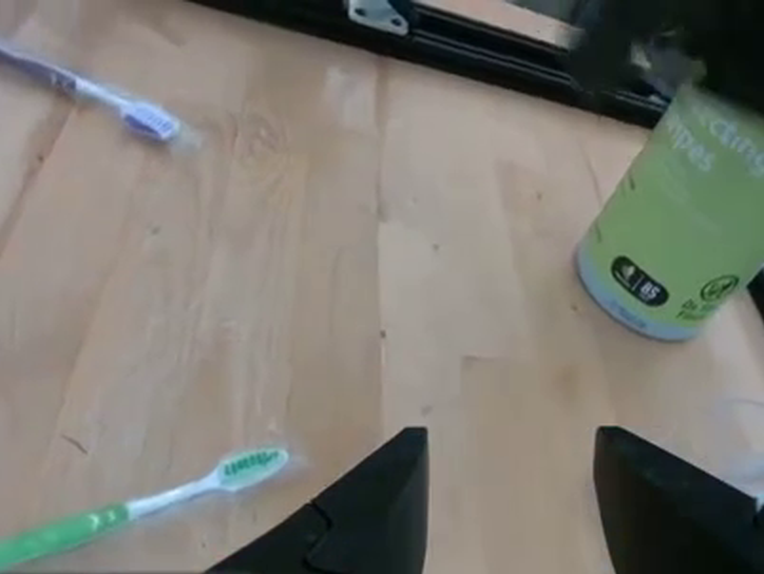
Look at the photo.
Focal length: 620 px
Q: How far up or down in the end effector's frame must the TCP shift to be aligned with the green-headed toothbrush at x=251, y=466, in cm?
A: Down: 8.1 centimetres.
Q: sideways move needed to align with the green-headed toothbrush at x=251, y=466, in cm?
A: Left: 9.5 centimetres.
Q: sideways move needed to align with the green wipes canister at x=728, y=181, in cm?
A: Right: 13.4 centimetres.
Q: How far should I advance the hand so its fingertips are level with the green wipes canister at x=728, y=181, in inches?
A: 9.4 inches.
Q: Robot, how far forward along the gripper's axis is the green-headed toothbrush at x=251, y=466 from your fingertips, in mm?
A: 127 millimetres.
